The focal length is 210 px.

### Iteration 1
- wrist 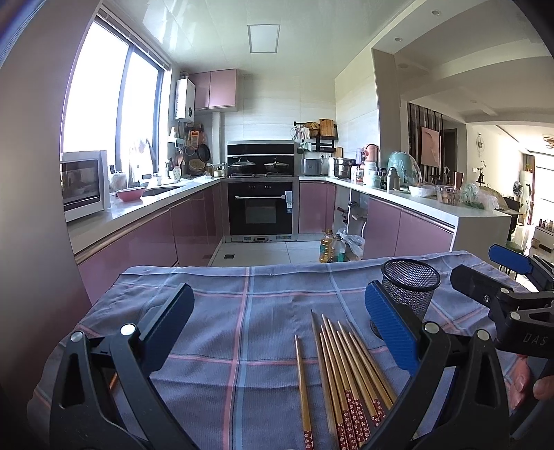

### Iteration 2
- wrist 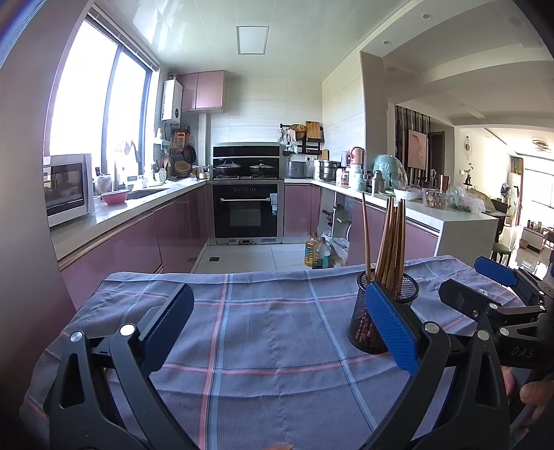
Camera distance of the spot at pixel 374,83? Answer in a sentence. I'd estimate 1.57m.
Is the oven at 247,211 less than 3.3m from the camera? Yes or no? Yes
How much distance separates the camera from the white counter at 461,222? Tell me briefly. Maybe 0.63m.
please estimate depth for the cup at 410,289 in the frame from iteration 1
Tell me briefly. About 0.20m.
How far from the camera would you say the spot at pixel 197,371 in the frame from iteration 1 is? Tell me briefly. 0.19m, roughly.
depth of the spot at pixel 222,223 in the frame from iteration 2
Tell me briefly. Roughly 2.46m from the viewpoint.
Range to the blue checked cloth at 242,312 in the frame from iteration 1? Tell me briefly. Estimated at 0.30m.
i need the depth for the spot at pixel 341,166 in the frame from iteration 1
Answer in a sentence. The spot at pixel 341,166 in the frame from iteration 1 sits about 2.12m away.
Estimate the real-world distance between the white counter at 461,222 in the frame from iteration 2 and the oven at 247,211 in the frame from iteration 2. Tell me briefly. About 2.14m.
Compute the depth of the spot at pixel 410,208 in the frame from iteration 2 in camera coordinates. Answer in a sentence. Its depth is about 0.82m.
